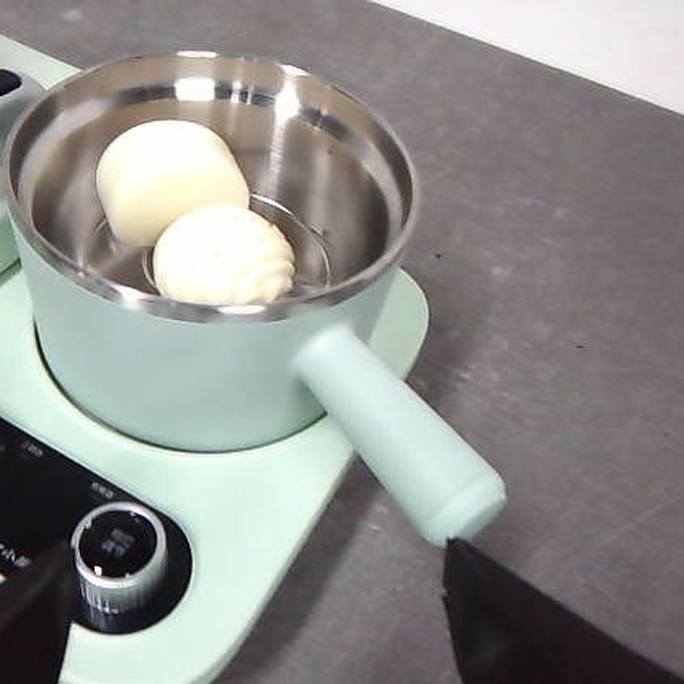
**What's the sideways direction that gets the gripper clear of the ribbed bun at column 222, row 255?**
right

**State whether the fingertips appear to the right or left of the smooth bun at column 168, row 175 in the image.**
right

